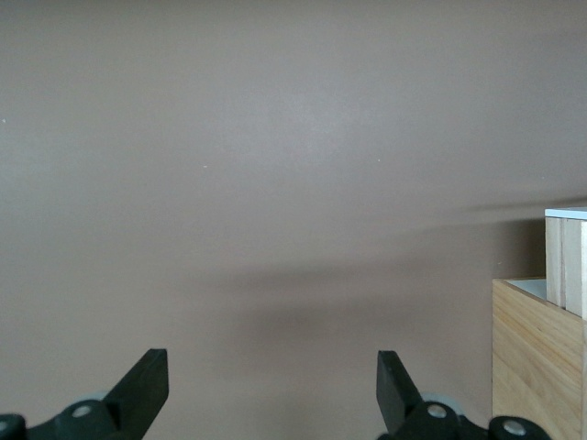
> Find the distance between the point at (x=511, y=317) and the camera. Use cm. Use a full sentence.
The photo places the point at (x=511, y=317) at a depth of 52.3cm.
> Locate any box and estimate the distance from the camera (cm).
(x=537, y=357), 46.6cm
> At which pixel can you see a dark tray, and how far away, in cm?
No dark tray in view, so I can't say.
